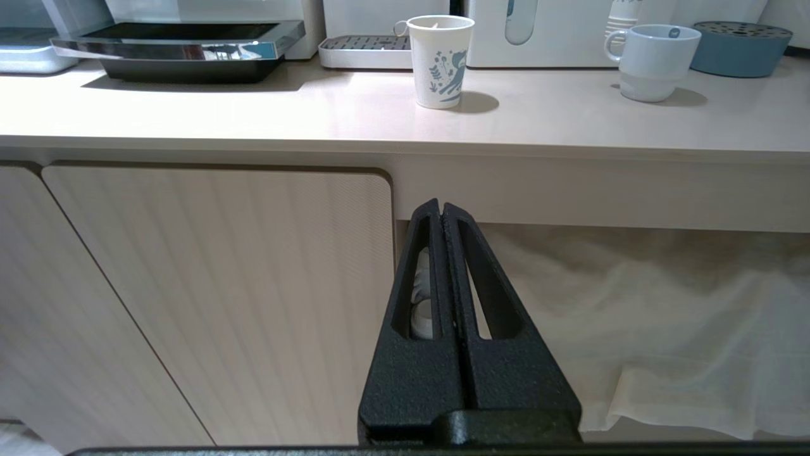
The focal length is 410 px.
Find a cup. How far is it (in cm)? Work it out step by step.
Location: (656, 56)
Opposite edges: (652, 25), (652, 101)
Size in the image = 101 - 25 = 76 px
Actual size ≈ 9.4 cm
Distance = focal length × actual size / size in the image = 410 × 9.4 / 76 = 50.7 cm
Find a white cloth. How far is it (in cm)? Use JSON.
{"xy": [667, 309], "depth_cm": 68.3}
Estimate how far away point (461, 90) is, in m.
0.54
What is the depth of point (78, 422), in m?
0.90
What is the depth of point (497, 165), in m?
0.43
